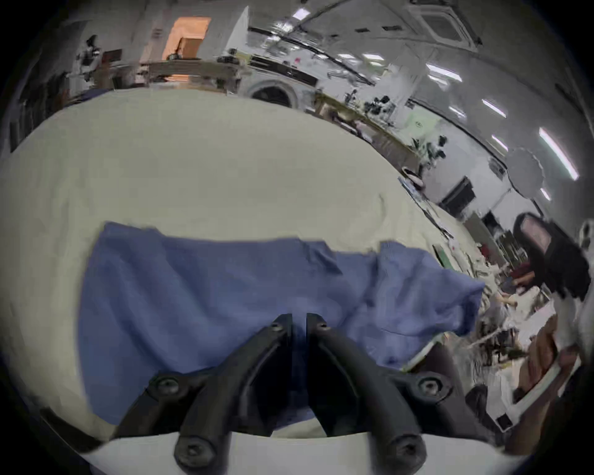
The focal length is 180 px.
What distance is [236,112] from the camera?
43.6 cm

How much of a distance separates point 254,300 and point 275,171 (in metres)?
0.207

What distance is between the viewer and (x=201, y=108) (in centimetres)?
37.3

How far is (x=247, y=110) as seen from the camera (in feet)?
1.640

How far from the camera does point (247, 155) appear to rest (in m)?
0.268

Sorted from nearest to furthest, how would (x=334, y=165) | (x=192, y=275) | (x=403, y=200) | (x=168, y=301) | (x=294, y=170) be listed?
(x=168, y=301)
(x=192, y=275)
(x=294, y=170)
(x=334, y=165)
(x=403, y=200)

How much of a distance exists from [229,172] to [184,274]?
0.157 m

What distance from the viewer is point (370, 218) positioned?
1.012 ft

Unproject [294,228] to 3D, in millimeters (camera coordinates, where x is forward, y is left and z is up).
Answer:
(201, 4, 11)

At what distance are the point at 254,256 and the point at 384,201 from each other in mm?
380

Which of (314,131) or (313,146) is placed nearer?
(313,146)

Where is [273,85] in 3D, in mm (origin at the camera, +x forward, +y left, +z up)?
(1000, 179, 1160)

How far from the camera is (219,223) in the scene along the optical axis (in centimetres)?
16.1

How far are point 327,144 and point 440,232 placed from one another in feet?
1.762

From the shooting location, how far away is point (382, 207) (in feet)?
1.212

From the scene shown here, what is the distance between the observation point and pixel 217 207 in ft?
0.565

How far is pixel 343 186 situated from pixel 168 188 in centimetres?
30.8

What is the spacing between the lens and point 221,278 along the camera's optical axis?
0.421 ft

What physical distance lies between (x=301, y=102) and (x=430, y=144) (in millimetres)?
3357

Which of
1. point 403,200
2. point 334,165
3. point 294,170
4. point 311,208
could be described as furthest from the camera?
point 403,200

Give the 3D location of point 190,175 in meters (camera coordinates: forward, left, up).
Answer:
(0.185, 0.134, 0.078)

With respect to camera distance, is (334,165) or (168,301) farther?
(334,165)

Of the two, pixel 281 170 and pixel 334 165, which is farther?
pixel 334 165
